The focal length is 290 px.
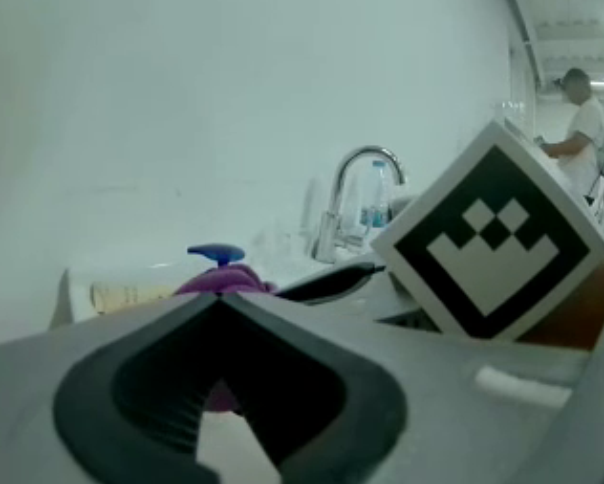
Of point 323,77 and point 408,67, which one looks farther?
point 408,67

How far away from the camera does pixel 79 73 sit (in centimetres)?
26.3

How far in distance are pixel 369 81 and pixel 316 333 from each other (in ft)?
2.60

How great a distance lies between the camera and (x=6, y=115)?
217mm

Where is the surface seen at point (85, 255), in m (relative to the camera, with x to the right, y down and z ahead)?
(-0.315, 0.040, 0.363)

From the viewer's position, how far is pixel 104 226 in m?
0.37

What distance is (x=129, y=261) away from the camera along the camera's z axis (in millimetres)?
415

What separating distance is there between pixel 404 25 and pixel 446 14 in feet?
1.64

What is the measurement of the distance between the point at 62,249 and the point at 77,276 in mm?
46

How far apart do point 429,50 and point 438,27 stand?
0.18 m

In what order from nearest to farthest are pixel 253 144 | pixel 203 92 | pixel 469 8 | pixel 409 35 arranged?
pixel 203 92, pixel 253 144, pixel 409 35, pixel 469 8

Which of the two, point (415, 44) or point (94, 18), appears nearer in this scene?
point (94, 18)

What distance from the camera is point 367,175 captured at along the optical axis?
0.79 m

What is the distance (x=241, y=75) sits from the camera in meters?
0.45

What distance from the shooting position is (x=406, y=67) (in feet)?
2.77

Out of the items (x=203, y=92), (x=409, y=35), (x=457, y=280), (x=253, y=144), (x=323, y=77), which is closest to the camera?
(x=457, y=280)

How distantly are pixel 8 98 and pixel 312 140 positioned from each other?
57.5 cm

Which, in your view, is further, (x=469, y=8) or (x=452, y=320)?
(x=469, y=8)

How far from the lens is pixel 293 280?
0.58 m

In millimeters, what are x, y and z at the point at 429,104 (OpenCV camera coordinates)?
(507, -481, 1022)

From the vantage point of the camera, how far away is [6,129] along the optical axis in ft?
0.73

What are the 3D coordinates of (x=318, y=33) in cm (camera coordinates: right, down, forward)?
(6.2, -45.0, 54.2)

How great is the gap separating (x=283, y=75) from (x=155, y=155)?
308 millimetres
